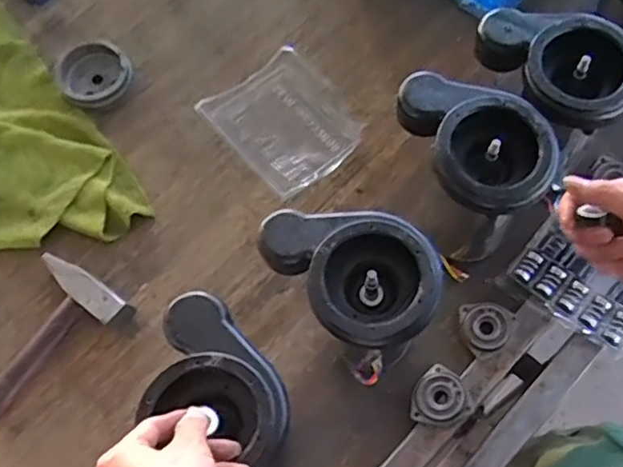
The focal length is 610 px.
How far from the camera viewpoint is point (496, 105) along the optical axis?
0.59m

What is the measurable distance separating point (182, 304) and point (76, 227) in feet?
0.99

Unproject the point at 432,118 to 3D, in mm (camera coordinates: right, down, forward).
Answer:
(120, -111, 608)

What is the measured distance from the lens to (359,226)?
560 mm

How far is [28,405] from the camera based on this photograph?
725mm

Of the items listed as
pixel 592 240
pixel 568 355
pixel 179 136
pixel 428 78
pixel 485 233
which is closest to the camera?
pixel 592 240

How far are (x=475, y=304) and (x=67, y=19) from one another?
2.238 ft

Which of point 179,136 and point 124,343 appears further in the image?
point 179,136

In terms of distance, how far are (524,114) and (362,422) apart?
14.57 inches

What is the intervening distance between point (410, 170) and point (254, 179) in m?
0.20

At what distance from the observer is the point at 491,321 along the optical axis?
2.277 ft

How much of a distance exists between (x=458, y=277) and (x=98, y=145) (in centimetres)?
48.3

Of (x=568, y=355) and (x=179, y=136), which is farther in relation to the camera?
(x=179, y=136)

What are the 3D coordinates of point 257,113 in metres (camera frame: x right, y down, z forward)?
(-0.064, -0.150, 0.822)

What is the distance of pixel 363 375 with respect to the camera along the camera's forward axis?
679mm

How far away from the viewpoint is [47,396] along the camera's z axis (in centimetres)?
72.7

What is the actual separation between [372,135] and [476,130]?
202 millimetres

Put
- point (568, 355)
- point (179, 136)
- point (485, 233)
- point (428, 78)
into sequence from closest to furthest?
point (428, 78) → point (568, 355) → point (485, 233) → point (179, 136)

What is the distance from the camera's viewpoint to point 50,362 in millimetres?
734

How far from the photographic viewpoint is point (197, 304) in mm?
549

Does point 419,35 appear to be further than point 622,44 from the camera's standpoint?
Yes

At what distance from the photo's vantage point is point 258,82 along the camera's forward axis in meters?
0.83

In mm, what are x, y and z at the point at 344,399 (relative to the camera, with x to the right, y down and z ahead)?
(39, 190, 685)
